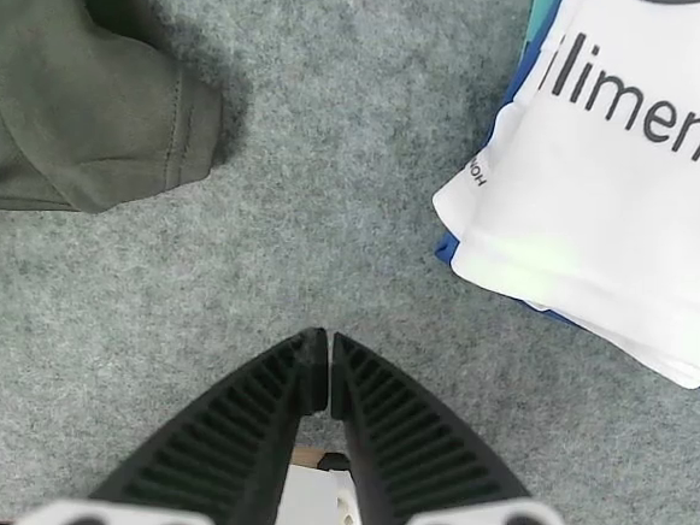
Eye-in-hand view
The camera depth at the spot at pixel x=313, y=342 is 12.7 cm.
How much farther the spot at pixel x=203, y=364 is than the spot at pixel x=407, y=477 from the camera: 16.3 cm.
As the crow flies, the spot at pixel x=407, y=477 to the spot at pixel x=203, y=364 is 18.0 cm.
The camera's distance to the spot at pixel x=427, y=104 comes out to 22.1 cm.
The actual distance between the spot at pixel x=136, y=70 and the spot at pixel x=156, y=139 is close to 2.4 cm.
